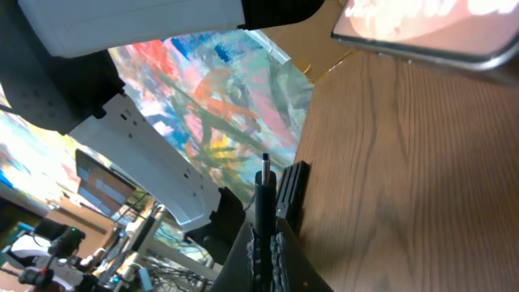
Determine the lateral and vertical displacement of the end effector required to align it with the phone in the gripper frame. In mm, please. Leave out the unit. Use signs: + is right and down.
(+37, -69)

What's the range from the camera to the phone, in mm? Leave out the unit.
48

